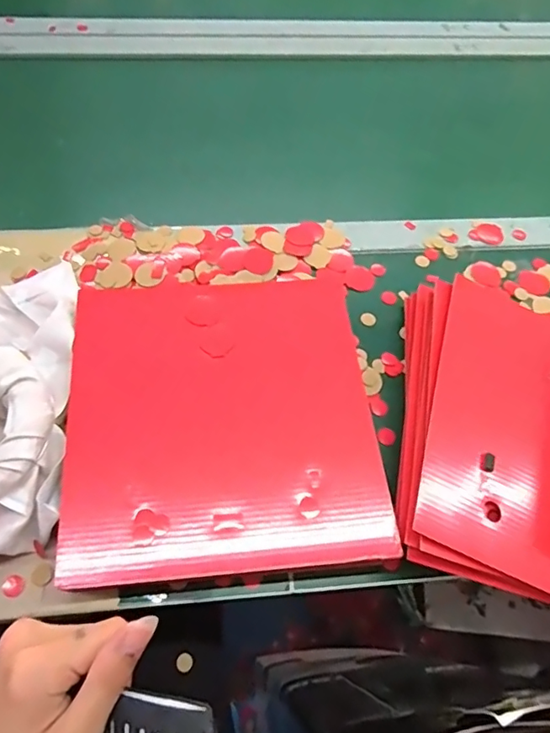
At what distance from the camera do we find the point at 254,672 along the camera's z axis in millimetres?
977

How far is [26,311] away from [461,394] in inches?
14.33

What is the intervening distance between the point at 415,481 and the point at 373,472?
1.17 inches

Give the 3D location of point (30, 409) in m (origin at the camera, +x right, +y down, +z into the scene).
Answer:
(-0.166, 0.029, 0.338)

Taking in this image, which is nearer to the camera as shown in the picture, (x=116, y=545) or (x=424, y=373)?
(x=116, y=545)

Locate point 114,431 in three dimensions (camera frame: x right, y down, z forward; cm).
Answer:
(-11.7, 4.7, 36.7)

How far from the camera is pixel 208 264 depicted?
0.477 metres

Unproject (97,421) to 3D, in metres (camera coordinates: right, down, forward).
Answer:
(-0.129, 0.039, 0.364)

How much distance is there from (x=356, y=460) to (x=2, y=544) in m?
0.248

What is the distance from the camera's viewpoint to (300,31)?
717 millimetres

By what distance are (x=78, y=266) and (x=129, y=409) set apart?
0.176m

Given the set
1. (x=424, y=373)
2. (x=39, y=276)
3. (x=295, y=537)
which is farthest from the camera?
(x=39, y=276)

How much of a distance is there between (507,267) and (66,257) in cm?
43.8

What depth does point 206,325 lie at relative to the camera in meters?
0.411

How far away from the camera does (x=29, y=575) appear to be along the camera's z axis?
35.0 cm

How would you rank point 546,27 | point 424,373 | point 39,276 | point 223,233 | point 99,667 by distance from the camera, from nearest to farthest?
point 99,667, point 424,373, point 39,276, point 223,233, point 546,27

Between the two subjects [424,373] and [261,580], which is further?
[424,373]

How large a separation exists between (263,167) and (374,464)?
0.736 m

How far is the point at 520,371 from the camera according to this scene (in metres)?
0.426

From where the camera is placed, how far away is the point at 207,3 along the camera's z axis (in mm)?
1031

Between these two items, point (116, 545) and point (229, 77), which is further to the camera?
point (229, 77)

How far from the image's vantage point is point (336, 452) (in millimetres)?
385

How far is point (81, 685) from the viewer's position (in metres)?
0.247
